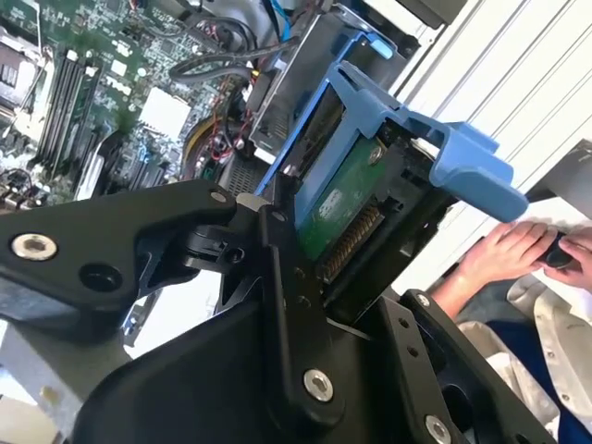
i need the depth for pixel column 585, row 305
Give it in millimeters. Somewhere near 720 millimeters.
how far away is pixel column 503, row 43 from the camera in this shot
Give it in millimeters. Depth: 388 millimeters.
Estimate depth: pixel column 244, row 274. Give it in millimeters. 110 millimeters or so.
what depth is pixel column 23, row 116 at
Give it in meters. Looks like 0.405 meters.
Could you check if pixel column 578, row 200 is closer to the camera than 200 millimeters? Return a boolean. false
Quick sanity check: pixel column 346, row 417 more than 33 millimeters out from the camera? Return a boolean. true
